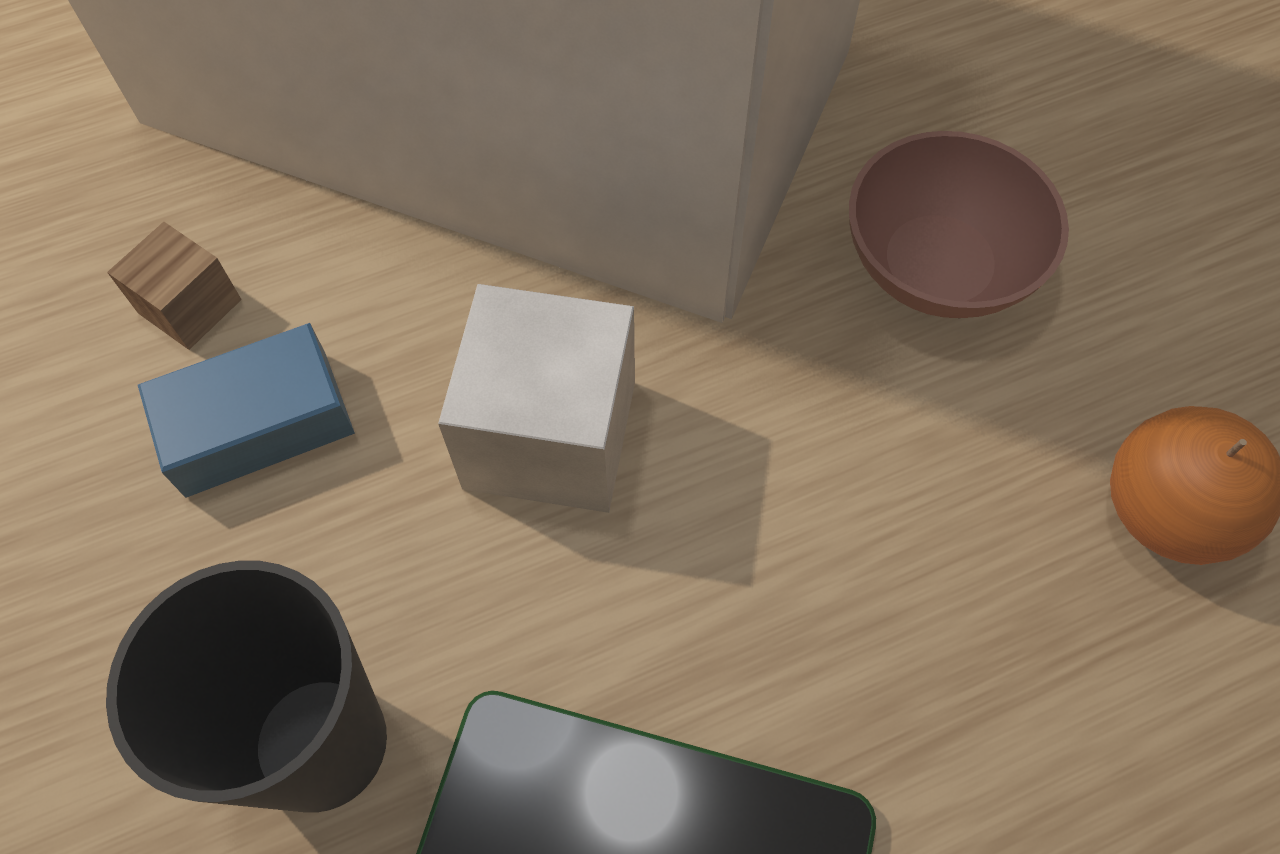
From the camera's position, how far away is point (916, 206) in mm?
520

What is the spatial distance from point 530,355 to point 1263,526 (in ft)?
0.908

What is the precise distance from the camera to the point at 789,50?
0.398 metres

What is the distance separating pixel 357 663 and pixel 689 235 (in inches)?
8.41

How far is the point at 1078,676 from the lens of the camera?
42.9cm

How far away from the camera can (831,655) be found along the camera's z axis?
0.433 metres

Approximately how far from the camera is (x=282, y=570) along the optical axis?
342 mm

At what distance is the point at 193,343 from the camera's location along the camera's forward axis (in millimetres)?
495

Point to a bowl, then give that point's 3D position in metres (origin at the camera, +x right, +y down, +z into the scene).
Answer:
(956, 223), at (0.146, -0.094, 0.519)

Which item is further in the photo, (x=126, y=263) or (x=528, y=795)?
(x=126, y=263)

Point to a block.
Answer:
(244, 410)

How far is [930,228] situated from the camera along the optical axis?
518 millimetres

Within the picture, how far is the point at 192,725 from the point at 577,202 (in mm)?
245

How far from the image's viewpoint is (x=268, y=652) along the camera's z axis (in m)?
0.393

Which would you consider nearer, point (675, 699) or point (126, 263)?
point (675, 699)

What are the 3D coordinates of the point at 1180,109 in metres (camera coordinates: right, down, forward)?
(0.267, -0.157, 0.554)

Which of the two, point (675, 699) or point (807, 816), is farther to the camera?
point (675, 699)

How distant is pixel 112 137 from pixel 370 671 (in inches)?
12.00

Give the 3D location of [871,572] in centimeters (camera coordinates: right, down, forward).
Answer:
(9.2, 5.8, 44.8)
